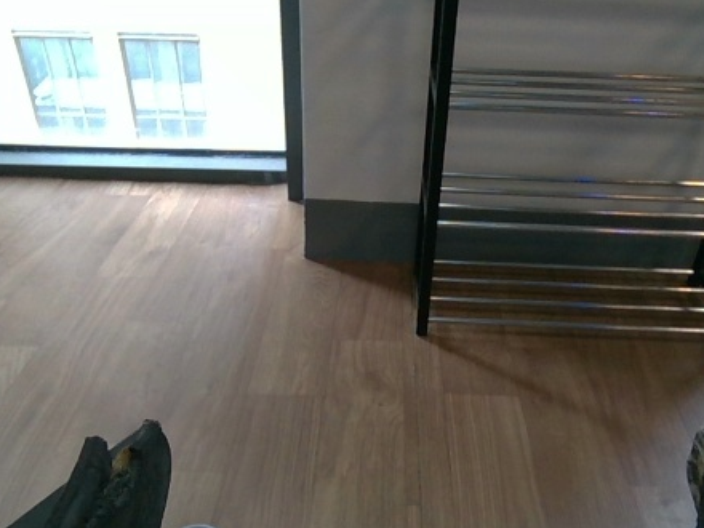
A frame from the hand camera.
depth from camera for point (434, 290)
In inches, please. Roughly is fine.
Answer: About 42 in
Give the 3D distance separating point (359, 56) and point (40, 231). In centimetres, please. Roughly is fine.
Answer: About 73 cm
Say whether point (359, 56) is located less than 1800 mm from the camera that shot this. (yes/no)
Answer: Yes
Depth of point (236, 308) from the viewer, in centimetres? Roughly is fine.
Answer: About 102 cm
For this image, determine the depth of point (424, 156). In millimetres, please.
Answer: About 1092 mm
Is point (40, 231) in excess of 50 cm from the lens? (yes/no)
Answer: Yes
